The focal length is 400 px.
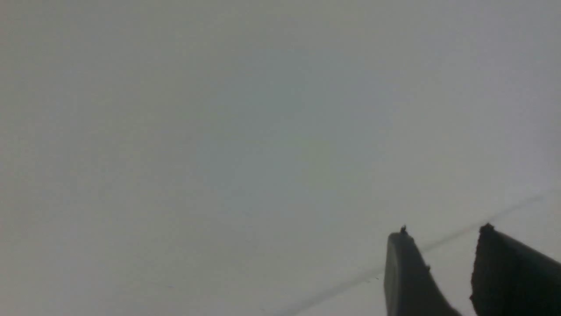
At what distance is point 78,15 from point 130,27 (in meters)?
0.054

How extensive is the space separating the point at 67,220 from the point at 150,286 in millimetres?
141

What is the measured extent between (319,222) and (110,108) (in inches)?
12.80

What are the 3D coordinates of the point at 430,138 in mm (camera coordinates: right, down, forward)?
(215, -41, 607)

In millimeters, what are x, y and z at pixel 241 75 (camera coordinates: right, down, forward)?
(-60, -113, 504)

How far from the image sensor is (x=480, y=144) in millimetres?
635

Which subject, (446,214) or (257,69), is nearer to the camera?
(257,69)

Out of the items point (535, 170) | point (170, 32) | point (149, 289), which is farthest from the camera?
point (535, 170)

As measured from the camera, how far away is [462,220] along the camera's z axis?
2.205 ft

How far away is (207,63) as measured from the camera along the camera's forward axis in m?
0.488

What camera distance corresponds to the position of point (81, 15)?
43.8cm

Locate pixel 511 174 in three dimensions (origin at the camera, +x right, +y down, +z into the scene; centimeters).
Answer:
(37.3, 1.6, 67.1)

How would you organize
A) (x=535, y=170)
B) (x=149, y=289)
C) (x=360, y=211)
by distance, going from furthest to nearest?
(x=535, y=170) → (x=360, y=211) → (x=149, y=289)

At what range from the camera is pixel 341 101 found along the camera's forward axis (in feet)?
1.809

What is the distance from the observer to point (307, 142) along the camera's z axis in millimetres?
555

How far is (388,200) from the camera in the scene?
62.1 cm

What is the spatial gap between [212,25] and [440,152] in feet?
1.264

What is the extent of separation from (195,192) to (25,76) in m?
0.233

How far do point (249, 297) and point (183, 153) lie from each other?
0.246m

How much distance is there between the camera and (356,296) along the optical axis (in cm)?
65.6

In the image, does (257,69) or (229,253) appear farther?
(229,253)

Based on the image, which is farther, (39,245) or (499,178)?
(499,178)

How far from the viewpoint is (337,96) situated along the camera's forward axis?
0.547m
